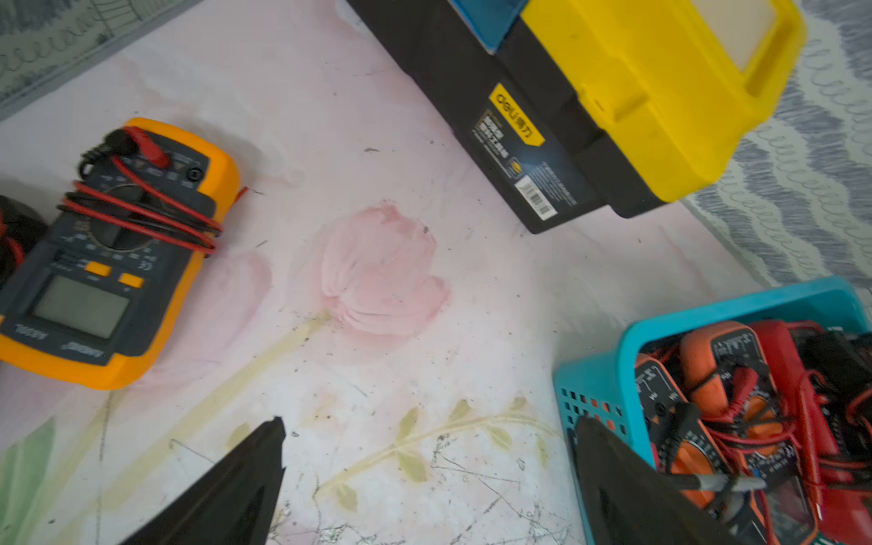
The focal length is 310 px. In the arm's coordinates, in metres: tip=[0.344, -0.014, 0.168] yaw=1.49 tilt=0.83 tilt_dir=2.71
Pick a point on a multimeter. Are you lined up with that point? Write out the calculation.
Multimeter: pixel (113, 250)
Spot straight below the gripper: (359, 396)
Gap right in the picture ≈ -0.144 m
Gap up in the picture ≈ 0.078 m
Picture right, in the arm's axes = (cos(yaw), sin(yaw)) = (cos(1.49), sin(1.49)) = (0.081, 0.997)
Picture up, in the arm's axes = (-sin(yaw), cos(yaw)) = (-0.997, 0.081)
Move = gap right × picture right + gap up × picture up = -0.144 × (0.081, 0.997) + 0.078 × (-0.997, 0.081) = (-0.089, -0.137) m
Goal = tip + move = (0.344, -0.014) + (-0.089, -0.137) = (0.255, -0.151) m
Length of the move = √((-0.089)² + (-0.137)²) = 0.163 m
Lined up (within 0.02 m)? 0.163 ≥ 0.02, so no
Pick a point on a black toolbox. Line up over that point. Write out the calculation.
Black toolbox: pixel (661, 104)
Spot straight below the gripper: (359, 396)
Gap right in the picture ≈ 0.130 m
Gap up in the picture ≈ 0.147 m
Picture right, in the arm's axes = (cos(yaw), sin(yaw)) = (cos(1.49), sin(1.49)) = (0.081, 0.997)
Picture up, in the arm's axes = (-sin(yaw), cos(yaw)) = (-0.997, 0.081)
Move = gap right × picture right + gap up × picture up = 0.130 × (0.081, 0.997) + 0.147 × (-0.997, 0.081) = (-0.136, 0.142) m
Goal = tip + move = (0.344, -0.014) + (-0.136, 0.142) = (0.208, 0.128) m
Length of the move = √((-0.136)² + 0.142²) = 0.197 m
Lined up already (within 0.02 m)? 0.197 ≥ 0.02, so no
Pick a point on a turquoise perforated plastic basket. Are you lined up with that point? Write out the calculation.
Turquoise perforated plastic basket: pixel (600, 373)
Spot straight below the gripper: (359, 396)
Gap right in the picture ≈ 0.161 m
Gap up in the picture ≈ 0.015 m
Picture right, in the arm's axes = (cos(yaw), sin(yaw)) = (cos(1.49), sin(1.49)) = (0.081, 0.997)
Picture up, in the arm's axes = (-sin(yaw), cos(yaw)) = (-0.997, 0.081)
Move = gap right × picture right + gap up × picture up = 0.161 × (0.081, 0.997) + 0.015 × (-0.997, 0.081) = (-0.002, 0.162) m
Goal = tip + move = (0.344, -0.014) + (-0.002, 0.162) = (0.342, 0.148) m
Length of the move = √((-0.002)² + 0.162²) = 0.162 m
Lined up (within 0.02 m)? 0.162 ≥ 0.02, so no
